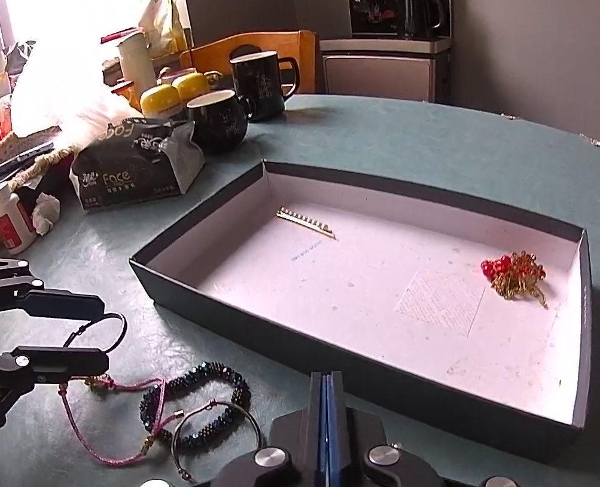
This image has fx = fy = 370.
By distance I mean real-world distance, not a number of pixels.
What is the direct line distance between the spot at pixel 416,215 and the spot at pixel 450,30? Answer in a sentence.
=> The spot at pixel 450,30 lies at a distance from the spot at pixel 416,215 of about 1283mm.
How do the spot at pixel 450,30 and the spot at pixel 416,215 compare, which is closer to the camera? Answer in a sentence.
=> Weighing the spot at pixel 450,30 against the spot at pixel 416,215 for camera distance, the nearer is the spot at pixel 416,215.
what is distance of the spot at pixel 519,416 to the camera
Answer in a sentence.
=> From where the picture was taken, the spot at pixel 519,416 is about 121mm away.
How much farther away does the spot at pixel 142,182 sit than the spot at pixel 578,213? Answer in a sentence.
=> From the camera, the spot at pixel 142,182 is more distant than the spot at pixel 578,213 by 108mm.
